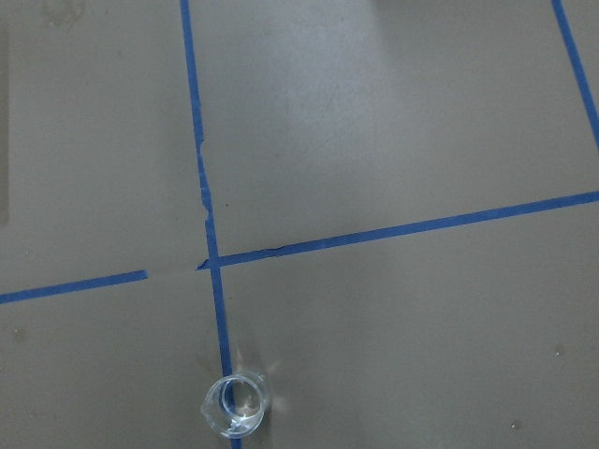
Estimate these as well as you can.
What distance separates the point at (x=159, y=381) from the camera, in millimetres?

423 millimetres.

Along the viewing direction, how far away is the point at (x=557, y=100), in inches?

17.2 inches.

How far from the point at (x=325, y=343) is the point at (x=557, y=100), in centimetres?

33.8 centimetres.

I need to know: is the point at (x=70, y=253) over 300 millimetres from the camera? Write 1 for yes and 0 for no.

1

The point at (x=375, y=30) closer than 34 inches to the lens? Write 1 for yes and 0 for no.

1

